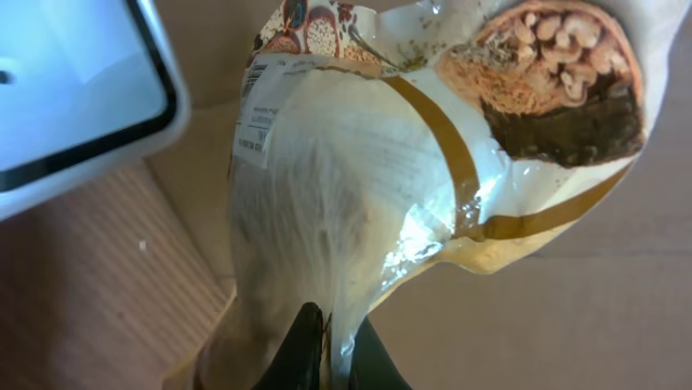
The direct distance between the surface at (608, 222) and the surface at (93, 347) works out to 31 cm.
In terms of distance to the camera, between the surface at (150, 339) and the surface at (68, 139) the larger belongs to the surface at (150, 339).
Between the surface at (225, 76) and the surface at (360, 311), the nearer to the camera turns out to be the surface at (360, 311).
